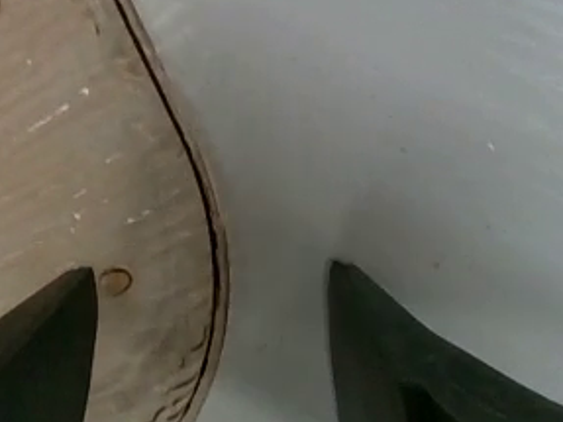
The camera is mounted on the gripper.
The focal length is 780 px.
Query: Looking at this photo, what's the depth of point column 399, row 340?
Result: around 10.4 cm
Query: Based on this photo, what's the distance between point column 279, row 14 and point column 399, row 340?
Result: around 7.1 cm
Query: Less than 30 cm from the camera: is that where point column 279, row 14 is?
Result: yes
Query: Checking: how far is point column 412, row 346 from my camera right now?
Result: around 10.2 cm
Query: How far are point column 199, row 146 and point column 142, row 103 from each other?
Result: around 1.4 cm
